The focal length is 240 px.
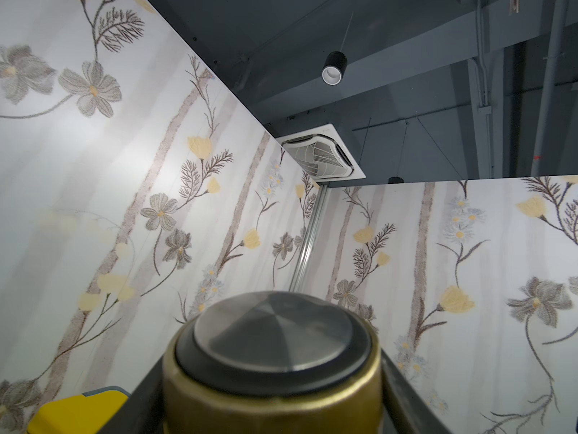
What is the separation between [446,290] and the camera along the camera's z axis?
753 mm

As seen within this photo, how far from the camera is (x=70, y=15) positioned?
0.48 meters

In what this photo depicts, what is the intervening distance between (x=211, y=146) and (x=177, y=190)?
17.7cm

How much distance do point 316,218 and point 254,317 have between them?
105.6 centimetres

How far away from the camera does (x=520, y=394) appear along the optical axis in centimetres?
59.5

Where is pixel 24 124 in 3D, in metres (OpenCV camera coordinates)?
(-0.500, -0.162, 0.429)

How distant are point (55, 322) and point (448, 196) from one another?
1130mm

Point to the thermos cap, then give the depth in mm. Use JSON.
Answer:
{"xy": [274, 331], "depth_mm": 75}

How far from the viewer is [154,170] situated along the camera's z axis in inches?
24.41

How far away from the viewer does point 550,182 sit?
0.73 meters

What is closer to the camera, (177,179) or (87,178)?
(87,178)

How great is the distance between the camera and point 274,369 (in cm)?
6.3

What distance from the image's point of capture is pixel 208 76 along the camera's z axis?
0.74 meters

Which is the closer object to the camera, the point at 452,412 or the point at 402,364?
the point at 452,412

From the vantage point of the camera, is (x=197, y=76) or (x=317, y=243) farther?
(x=317, y=243)

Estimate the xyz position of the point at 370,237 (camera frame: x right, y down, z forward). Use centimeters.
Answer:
(31.1, 7.4, 95.4)

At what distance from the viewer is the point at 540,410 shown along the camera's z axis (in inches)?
22.43

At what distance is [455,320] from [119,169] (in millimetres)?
968
